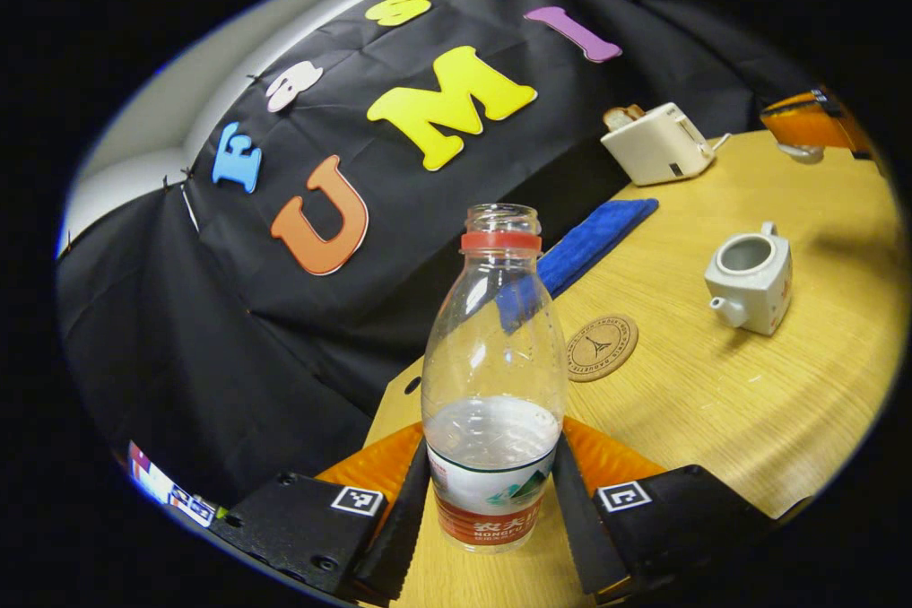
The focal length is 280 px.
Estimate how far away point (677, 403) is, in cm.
15.6
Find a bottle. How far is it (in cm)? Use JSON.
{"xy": [493, 379], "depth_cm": 9.0}
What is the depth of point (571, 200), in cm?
58.1
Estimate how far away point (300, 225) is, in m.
0.575
